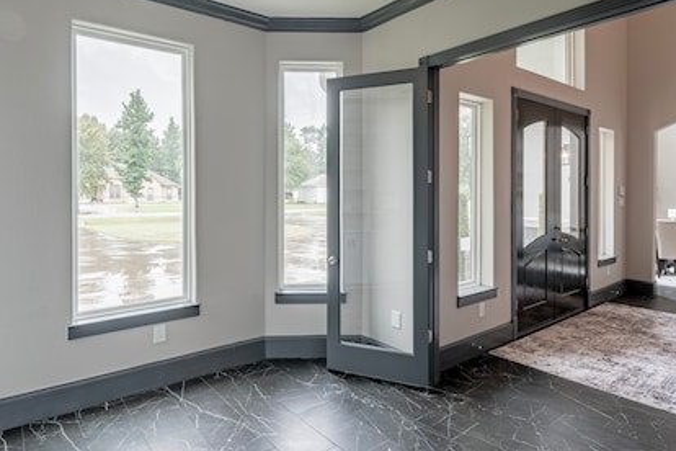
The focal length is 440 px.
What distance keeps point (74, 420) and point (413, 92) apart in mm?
3141

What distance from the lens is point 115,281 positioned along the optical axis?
291 centimetres

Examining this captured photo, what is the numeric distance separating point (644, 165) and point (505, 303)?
147 inches

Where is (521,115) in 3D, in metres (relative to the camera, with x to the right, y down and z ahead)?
(1.75, -1.09, 4.45)

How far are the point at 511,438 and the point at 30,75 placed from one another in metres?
3.54

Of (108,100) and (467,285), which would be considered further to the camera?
(467,285)

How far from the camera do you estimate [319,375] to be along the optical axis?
3448 millimetres

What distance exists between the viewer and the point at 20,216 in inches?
95.1

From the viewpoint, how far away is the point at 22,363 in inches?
97.7

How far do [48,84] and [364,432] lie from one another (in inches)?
112

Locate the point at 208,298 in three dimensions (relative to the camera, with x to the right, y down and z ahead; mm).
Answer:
(-1021, 556, 3331)

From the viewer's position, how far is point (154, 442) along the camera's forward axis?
7.98ft

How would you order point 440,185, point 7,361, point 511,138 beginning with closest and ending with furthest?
point 7,361
point 440,185
point 511,138

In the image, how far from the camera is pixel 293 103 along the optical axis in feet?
12.0

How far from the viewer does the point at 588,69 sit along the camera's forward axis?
18.6 ft

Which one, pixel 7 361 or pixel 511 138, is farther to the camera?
pixel 511 138

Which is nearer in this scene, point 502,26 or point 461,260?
point 502,26

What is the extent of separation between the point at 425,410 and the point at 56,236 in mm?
2604

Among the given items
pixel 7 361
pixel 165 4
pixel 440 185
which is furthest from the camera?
pixel 440 185

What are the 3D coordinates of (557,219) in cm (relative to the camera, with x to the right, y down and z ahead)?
(236, -8, 513)

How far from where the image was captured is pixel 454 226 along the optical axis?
3750 mm

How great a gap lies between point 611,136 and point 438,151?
4.15 m

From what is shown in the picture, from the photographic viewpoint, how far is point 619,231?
6.52m
